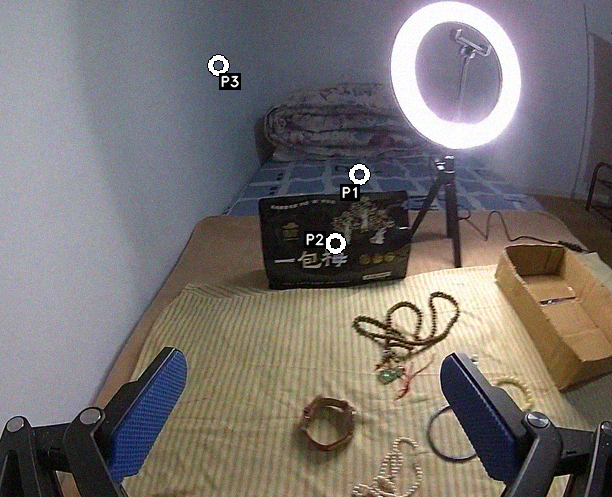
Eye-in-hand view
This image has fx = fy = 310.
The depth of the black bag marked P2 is 48.4cm.
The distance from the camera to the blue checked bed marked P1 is 106.8cm.
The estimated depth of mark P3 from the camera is 80.6cm.
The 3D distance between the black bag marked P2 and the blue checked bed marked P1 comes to 65.6cm.
